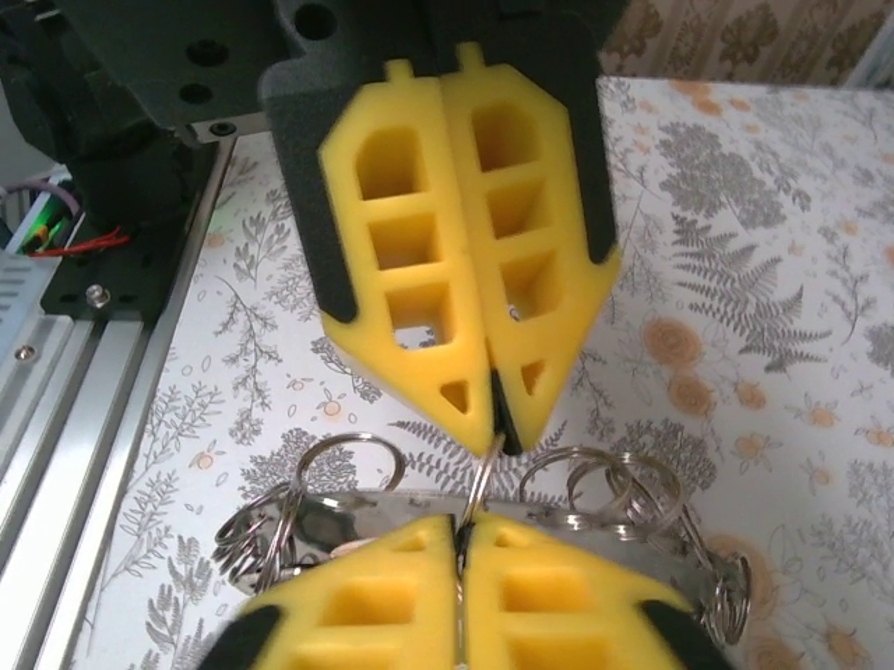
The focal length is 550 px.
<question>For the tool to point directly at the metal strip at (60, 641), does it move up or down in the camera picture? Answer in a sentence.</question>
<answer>Move down in the image.</answer>
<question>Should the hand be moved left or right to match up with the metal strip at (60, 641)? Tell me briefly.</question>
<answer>Left!</answer>
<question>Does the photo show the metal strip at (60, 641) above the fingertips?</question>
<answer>No.</answer>
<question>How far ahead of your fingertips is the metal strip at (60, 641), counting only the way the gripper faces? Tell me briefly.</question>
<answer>3.5 inches more.</answer>
